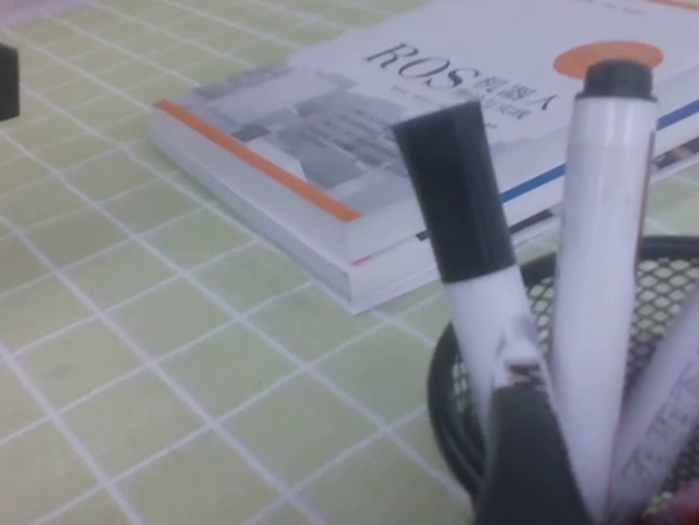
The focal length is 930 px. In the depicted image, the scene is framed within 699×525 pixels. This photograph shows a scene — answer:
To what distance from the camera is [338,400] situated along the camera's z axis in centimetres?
32.2

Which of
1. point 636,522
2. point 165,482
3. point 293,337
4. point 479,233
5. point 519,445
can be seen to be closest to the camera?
point 519,445

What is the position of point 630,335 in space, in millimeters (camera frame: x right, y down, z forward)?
(62, 16, 204)

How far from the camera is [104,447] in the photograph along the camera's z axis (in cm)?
31.8

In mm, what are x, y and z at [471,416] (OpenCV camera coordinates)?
(23, 29, 172)

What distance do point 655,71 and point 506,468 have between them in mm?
385

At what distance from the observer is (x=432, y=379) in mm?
172

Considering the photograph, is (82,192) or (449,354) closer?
(449,354)

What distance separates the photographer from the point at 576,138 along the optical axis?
18.6cm

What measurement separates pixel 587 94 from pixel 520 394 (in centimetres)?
9.4

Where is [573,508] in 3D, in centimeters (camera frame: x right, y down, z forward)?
(2.0, 2.2, 8.3)

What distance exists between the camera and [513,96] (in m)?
0.435

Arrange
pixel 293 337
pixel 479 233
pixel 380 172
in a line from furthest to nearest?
pixel 380 172 > pixel 293 337 > pixel 479 233

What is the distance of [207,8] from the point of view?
749 millimetres

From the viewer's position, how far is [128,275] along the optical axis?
1.350 ft

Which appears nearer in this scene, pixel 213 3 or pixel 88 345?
pixel 88 345

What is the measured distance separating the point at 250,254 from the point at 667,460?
25.1cm

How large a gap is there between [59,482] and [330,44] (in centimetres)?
31.0

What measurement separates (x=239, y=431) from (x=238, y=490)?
0.090ft

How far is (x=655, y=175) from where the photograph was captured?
42.7 cm

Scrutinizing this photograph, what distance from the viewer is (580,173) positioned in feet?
0.606

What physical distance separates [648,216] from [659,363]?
0.221 meters

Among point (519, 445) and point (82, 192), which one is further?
point (82, 192)
